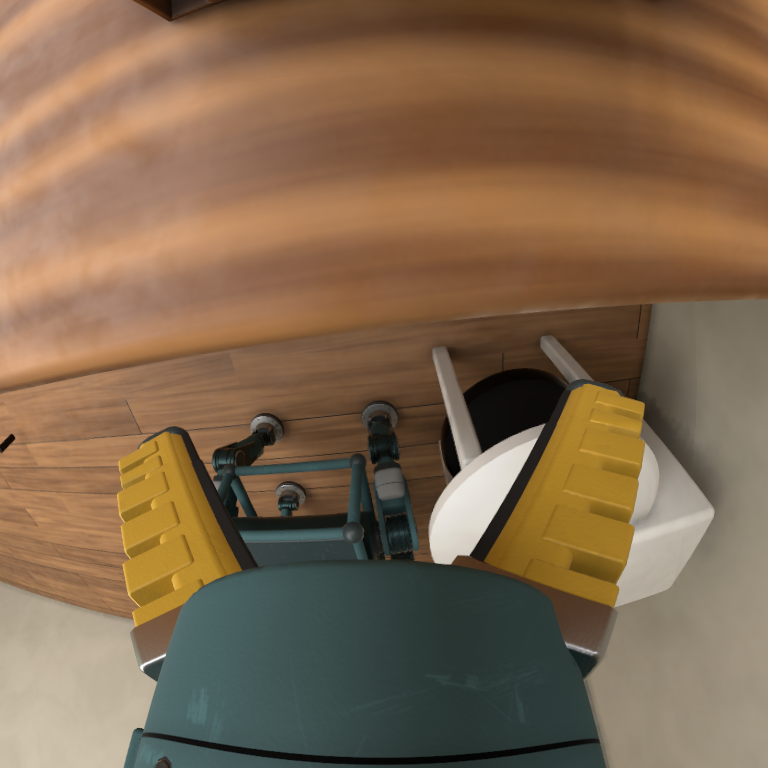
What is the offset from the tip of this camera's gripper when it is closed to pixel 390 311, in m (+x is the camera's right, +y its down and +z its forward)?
(0.005, -0.048, 0.040)

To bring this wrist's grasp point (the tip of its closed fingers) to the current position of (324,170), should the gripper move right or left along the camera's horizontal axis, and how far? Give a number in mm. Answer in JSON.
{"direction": "left", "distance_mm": 19}

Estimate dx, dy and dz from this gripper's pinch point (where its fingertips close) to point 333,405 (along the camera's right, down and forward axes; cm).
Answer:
(-13.1, 3.8, 93.2)

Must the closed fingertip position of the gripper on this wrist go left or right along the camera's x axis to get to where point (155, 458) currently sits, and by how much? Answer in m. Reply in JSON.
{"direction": "left", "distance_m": 0.060}

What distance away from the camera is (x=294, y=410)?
3.466ft

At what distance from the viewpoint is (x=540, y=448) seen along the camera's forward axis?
85mm

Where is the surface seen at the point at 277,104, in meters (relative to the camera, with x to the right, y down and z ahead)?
(-0.038, -0.100, 0.114)

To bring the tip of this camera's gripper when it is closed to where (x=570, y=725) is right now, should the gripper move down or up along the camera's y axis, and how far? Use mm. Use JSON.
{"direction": "down", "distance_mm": 18}

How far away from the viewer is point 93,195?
0.12 meters

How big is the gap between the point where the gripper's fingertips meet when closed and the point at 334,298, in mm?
65

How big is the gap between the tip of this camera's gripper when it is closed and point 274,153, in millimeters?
109

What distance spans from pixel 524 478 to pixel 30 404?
5.394ft

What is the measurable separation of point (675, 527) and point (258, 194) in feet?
2.72

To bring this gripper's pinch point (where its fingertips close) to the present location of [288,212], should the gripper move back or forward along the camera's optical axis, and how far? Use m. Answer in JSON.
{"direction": "forward", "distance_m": 0.018}

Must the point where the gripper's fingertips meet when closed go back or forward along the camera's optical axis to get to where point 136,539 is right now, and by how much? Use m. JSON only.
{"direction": "back", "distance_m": 0.048}

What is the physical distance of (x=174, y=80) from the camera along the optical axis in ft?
0.34

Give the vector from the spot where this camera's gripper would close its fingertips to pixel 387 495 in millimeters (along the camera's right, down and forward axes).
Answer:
(9, 190, 610)

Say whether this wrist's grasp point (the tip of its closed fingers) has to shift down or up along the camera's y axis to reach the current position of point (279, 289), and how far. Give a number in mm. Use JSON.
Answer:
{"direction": "up", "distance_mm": 56}

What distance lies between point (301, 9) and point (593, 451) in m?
0.17

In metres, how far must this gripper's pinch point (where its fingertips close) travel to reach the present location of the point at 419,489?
1.13
